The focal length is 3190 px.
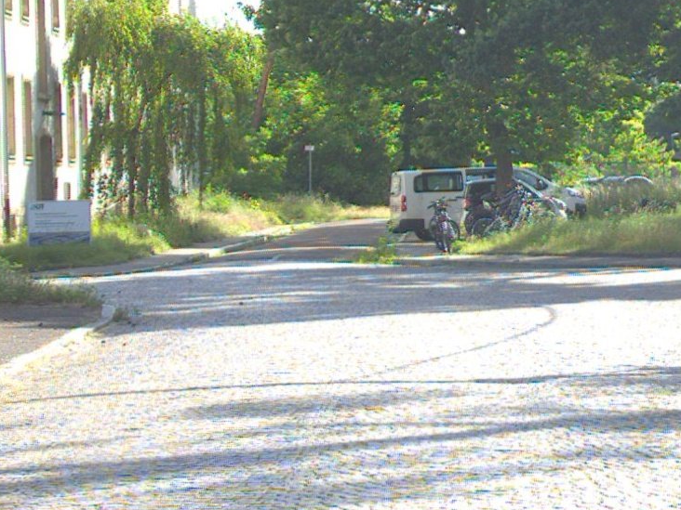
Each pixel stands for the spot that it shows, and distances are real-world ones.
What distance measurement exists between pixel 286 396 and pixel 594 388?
7.30 ft

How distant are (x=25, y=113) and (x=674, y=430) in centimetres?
5701

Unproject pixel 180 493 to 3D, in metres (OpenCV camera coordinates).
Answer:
(-0.77, 1.15, 15.52)

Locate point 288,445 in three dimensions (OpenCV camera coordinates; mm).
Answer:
(-296, 1089, 18353)

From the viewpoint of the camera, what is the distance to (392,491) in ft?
50.5

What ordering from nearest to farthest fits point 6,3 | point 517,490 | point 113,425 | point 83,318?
point 517,490, point 113,425, point 83,318, point 6,3

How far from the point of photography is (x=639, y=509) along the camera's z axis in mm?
14611

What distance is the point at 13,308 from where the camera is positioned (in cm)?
3687

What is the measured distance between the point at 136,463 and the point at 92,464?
0.31m

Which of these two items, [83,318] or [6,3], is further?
[6,3]

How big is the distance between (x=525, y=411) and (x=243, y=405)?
6.94 ft

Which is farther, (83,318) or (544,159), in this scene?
(544,159)

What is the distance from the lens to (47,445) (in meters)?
19.0

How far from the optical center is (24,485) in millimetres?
16371

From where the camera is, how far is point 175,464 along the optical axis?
56.9ft

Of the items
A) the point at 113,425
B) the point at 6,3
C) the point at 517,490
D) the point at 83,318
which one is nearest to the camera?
the point at 517,490

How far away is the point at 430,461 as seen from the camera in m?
16.9

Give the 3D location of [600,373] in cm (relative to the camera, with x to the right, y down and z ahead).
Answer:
(200, 91, 2450)

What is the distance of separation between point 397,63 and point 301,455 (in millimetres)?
56230

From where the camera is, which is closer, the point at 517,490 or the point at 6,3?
the point at 517,490

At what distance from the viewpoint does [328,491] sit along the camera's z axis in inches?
606

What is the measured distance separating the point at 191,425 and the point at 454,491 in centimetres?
499

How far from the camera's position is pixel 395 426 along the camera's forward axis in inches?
770
